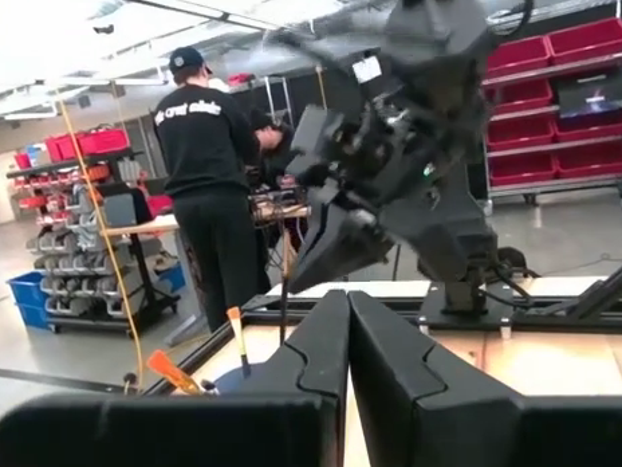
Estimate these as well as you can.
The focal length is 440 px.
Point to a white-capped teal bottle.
not found
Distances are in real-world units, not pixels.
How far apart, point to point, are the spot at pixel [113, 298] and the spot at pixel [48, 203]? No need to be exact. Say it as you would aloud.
three feet
